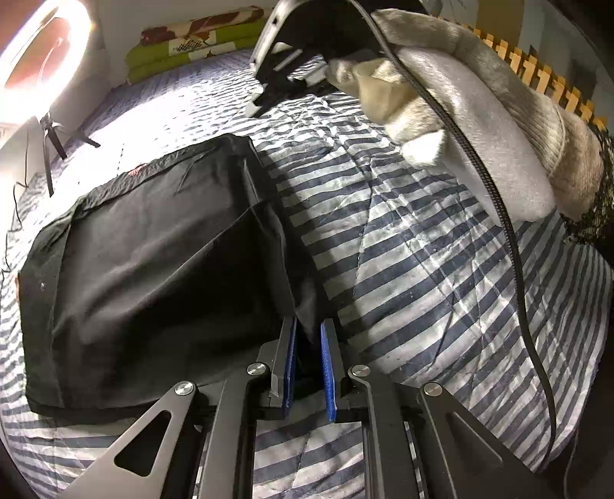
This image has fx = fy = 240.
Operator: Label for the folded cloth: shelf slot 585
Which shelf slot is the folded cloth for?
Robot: It goes in shelf slot 585.
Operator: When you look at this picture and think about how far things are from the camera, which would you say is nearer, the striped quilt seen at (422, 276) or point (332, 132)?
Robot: the striped quilt seen at (422, 276)
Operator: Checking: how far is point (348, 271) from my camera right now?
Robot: 13.7 centimetres
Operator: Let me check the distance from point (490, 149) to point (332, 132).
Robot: 18.3 centimetres
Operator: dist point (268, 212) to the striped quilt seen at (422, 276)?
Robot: 11.2 centimetres
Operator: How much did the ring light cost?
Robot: Can't tell from the photo.
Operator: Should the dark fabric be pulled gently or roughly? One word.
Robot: Gently
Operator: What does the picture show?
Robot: A gripper reaches toward dark fabric lying on a striped bed cover, with a gloved hand holding a black device and a lit ring light in the background.
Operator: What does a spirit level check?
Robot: It checks whether a surface is level or upright.
